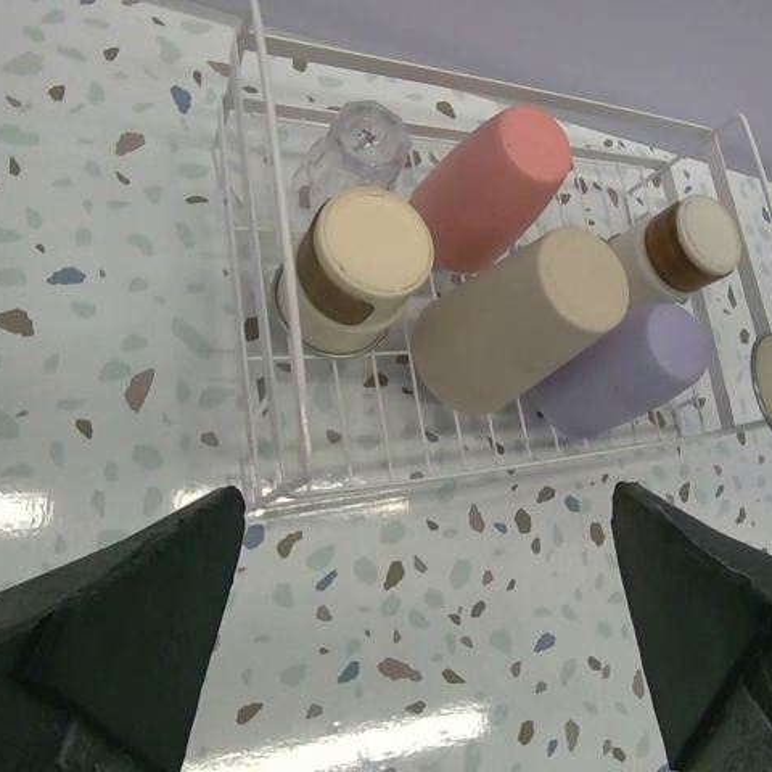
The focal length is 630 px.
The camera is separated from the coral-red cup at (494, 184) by 37.0 cm.
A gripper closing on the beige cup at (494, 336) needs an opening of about 6.7 cm.
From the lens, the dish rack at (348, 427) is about 43.1 cm away.
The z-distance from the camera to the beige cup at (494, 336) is 35.0 cm.
